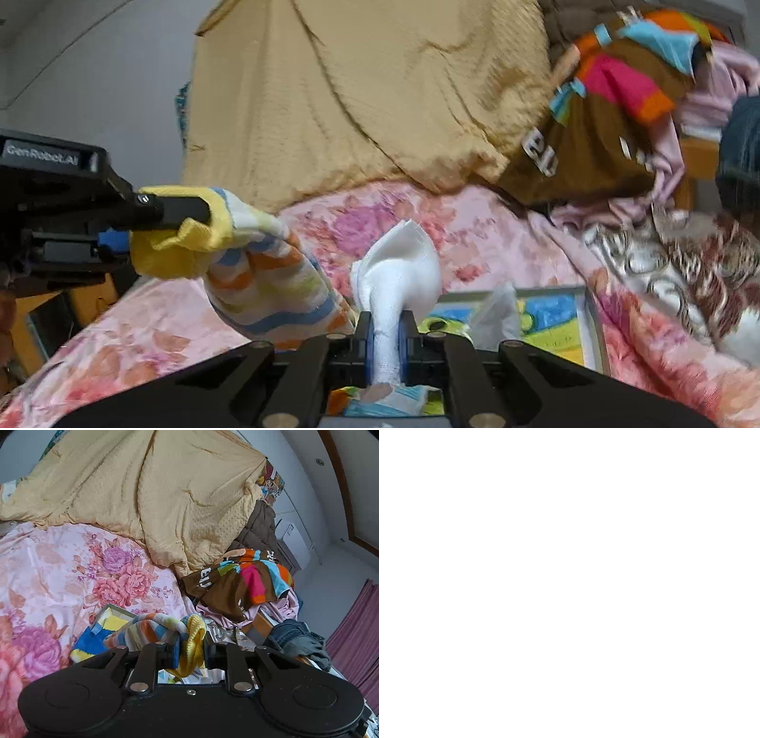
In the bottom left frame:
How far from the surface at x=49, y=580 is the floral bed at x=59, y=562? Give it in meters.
My estimate is 0.092 m.
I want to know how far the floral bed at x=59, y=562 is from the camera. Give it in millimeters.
That's 430 mm.
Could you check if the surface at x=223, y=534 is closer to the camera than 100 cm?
Yes
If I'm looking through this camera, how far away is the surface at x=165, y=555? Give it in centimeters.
Maybe 72.4 cm.
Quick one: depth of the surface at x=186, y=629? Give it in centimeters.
The surface at x=186, y=629 sits about 14.1 cm away.
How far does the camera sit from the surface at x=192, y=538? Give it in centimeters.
Roughly 91.8 cm from the viewpoint.
